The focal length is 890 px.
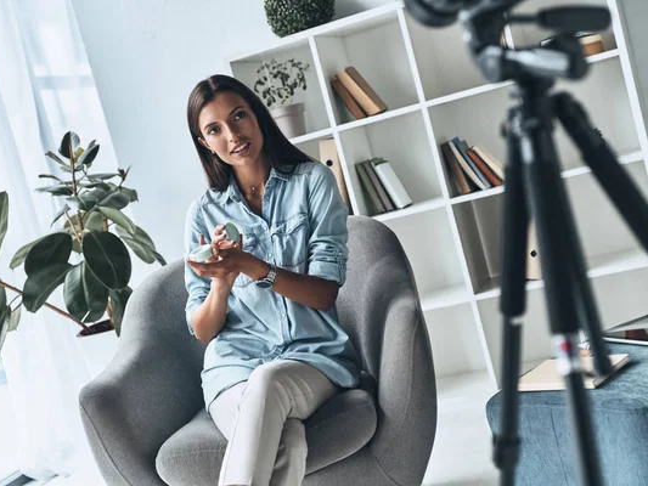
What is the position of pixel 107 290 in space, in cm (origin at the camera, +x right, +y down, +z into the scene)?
(-73, 16, 299)

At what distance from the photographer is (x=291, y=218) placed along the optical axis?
2.32 m

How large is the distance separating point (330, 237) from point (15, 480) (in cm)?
209

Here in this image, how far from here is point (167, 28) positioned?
3.69 meters

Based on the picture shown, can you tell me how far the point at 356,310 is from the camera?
250 centimetres

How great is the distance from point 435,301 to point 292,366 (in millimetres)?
1281

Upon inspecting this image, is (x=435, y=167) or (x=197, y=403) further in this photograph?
(x=435, y=167)

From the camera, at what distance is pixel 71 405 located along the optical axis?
11.6 feet

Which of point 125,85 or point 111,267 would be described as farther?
point 125,85

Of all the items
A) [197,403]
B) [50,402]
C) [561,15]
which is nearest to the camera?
[561,15]

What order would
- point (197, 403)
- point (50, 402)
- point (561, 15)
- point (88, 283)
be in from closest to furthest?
1. point (561, 15)
2. point (197, 403)
3. point (88, 283)
4. point (50, 402)

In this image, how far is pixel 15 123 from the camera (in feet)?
11.6

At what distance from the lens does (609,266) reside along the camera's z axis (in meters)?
3.11

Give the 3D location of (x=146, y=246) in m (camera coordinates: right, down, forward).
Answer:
(-0.64, 0.01, 3.18)

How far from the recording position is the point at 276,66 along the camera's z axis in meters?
3.48

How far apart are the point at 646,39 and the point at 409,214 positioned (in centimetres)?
104

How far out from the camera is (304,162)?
7.94 ft

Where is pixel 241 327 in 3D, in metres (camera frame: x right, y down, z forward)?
(-0.22, 0.22, 2.32)

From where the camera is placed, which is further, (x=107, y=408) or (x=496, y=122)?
(x=496, y=122)

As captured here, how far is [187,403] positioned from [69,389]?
1.29 metres

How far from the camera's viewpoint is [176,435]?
2191mm

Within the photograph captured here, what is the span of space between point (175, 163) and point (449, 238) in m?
1.20

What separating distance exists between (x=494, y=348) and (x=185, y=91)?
1.64 m
